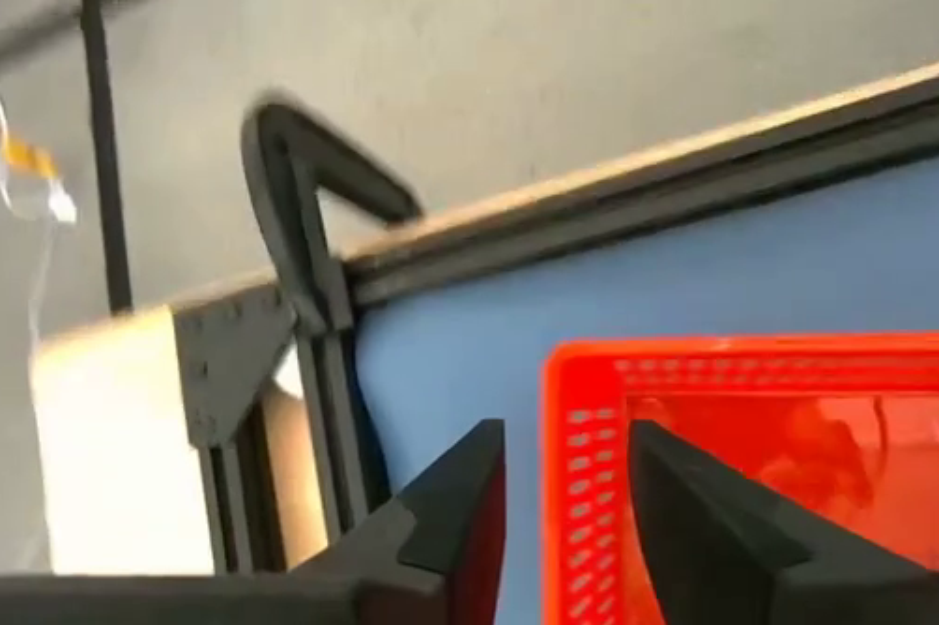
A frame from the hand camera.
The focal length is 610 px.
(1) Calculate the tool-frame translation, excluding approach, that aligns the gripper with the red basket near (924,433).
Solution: right by 4.4 inches and down by 1.2 inches
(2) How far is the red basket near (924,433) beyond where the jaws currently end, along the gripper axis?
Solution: roughly 2.5 inches
